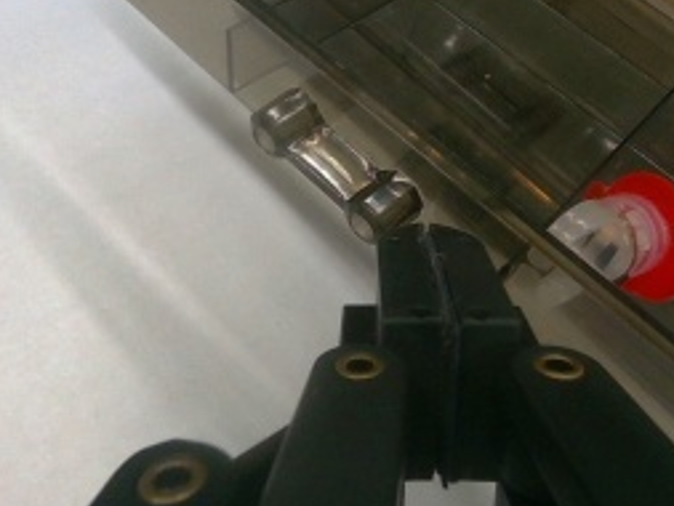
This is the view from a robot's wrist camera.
distance the point at (342, 403) and the point at (49, 41)
Use millimeters.
Around 211 mm.

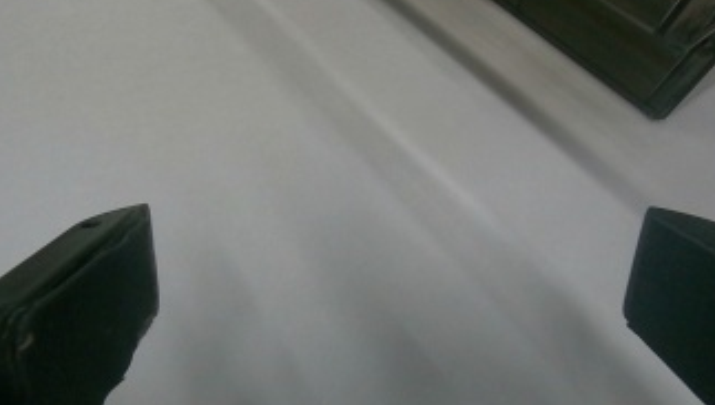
distance the point at (175, 9) and the point at (519, 69)
Use millimeters.
Around 150 mm.

